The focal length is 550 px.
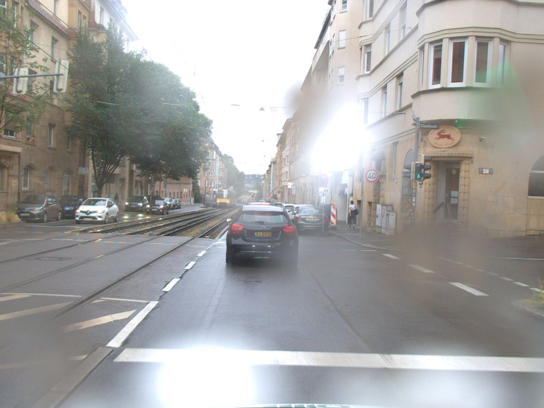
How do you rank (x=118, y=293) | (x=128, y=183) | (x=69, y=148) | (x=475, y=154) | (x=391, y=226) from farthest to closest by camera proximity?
1. (x=128, y=183)
2. (x=69, y=148)
3. (x=391, y=226)
4. (x=475, y=154)
5. (x=118, y=293)

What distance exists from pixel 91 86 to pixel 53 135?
6056 millimetres

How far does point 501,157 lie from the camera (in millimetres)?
20537

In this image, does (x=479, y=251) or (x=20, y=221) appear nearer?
(x=479, y=251)

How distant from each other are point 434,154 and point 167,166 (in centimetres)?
5272

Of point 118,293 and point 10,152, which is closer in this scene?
point 118,293

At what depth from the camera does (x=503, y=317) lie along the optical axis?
7.64 m

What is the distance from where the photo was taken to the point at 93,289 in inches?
344

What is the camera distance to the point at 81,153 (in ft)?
174

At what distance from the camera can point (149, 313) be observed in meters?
7.34

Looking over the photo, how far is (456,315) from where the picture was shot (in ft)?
25.5

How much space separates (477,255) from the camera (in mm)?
15789

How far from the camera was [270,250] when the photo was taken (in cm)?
1263

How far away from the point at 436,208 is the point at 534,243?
438 cm

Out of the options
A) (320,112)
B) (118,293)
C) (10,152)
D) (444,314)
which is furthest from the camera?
(320,112)

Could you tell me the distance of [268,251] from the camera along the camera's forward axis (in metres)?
12.6

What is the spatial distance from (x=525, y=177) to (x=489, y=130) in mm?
2173

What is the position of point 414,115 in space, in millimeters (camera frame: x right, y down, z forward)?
(5776, -3403, 22135)

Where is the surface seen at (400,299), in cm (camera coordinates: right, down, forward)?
(209, 148, 892)

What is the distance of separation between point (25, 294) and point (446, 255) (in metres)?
11.8

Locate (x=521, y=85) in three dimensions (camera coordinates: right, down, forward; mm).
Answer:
(9425, -4265, 20608)

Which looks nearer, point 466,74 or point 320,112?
point 466,74

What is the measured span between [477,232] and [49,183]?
34.7m
